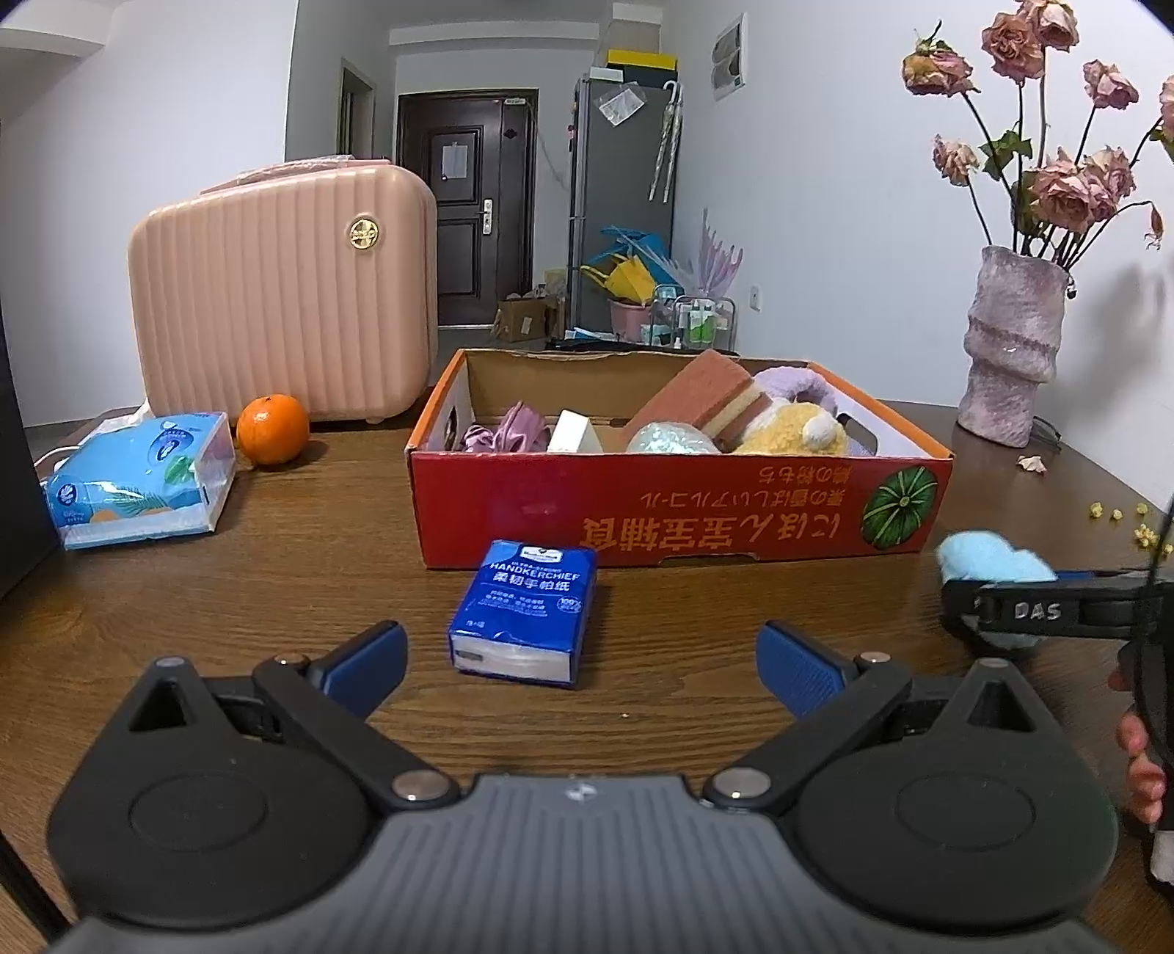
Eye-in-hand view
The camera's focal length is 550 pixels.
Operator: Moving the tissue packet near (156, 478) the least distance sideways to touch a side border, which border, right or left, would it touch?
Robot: left
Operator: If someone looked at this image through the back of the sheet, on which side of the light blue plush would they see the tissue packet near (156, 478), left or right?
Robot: right
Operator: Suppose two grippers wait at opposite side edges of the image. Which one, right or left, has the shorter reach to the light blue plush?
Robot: right
